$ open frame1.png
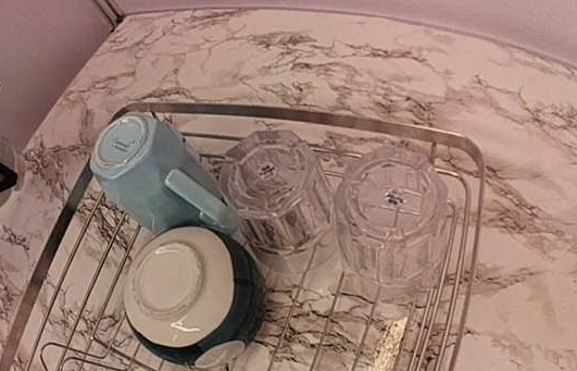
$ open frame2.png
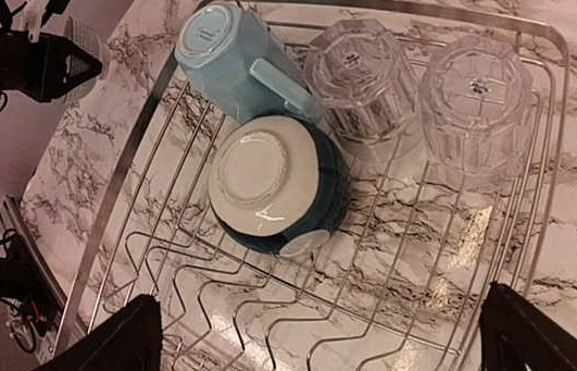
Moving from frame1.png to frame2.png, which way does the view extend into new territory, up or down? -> down
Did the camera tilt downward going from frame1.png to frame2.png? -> yes
